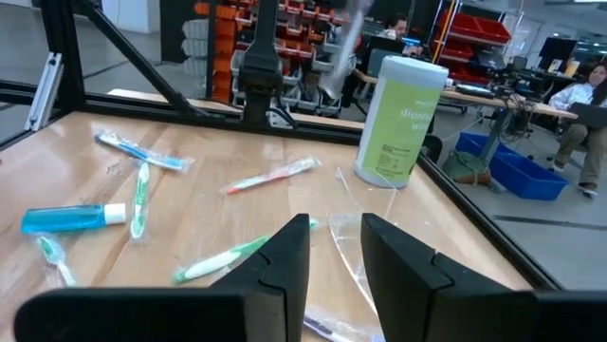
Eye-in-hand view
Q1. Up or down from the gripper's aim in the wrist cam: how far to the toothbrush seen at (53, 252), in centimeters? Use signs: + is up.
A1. -11.7

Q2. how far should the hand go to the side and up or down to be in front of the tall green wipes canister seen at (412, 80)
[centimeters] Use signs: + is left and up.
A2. (-15.2, +2.4)

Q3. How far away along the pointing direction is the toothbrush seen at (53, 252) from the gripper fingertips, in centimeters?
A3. 14.9

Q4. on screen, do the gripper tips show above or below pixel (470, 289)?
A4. Above.

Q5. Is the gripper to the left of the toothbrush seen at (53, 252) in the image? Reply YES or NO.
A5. NO.

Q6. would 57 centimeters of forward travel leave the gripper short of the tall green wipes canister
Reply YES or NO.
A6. NO.

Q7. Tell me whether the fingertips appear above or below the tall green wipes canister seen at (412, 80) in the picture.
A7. Below.

